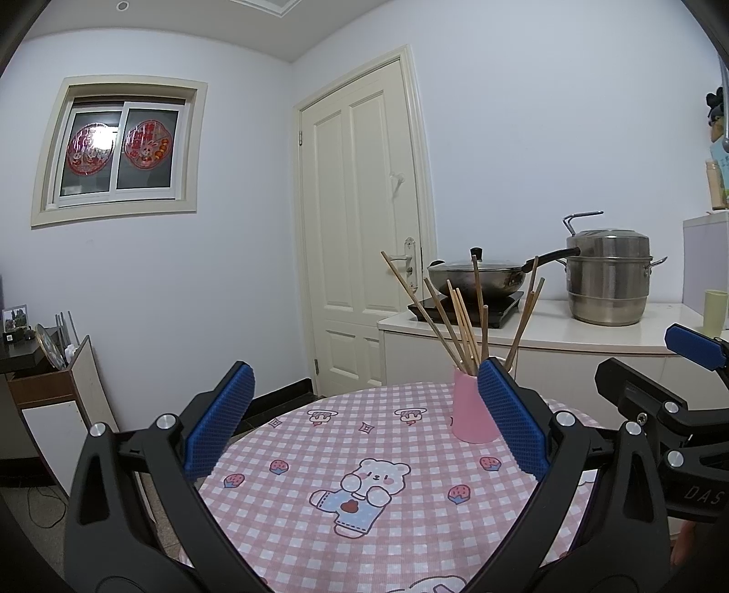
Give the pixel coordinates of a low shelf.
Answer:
[50,388]

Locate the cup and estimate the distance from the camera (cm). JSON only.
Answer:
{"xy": [469, 411], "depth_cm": 32.8}

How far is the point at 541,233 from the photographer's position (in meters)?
0.891

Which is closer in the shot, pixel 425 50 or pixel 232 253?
pixel 425 50

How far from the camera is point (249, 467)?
29.4 cm

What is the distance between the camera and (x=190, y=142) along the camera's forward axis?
1.235m

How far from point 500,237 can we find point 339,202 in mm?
897

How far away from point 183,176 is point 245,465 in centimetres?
154.3

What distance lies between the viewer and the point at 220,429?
0.247ft

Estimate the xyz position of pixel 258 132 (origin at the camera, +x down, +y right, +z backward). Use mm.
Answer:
(-965, -701, -1557)

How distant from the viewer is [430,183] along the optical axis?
1.162 m

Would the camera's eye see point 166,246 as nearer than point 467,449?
No

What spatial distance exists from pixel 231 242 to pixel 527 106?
1.629 m

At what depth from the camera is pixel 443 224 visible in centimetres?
115.4

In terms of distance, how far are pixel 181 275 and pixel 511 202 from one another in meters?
1.593

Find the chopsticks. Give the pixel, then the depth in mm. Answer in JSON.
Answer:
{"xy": [460, 319], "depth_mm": 414}

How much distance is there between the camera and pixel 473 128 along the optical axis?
99.6cm

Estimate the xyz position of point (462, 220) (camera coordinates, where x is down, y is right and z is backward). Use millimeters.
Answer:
(-249, 394, -1095)

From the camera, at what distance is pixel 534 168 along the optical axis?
0.867 metres

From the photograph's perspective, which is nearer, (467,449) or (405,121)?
(467,449)
